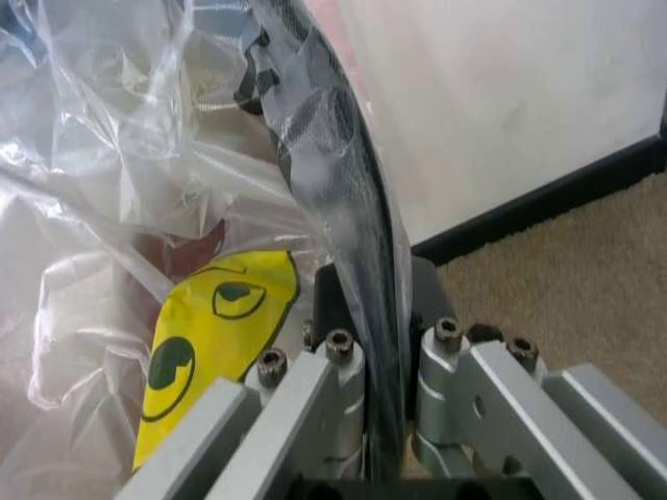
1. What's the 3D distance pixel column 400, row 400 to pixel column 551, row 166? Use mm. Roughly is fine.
approx 484 millimeters
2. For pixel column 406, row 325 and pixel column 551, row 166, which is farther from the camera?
Pixel column 551, row 166 is further.
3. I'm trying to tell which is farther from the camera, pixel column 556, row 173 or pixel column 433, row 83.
Pixel column 556, row 173.
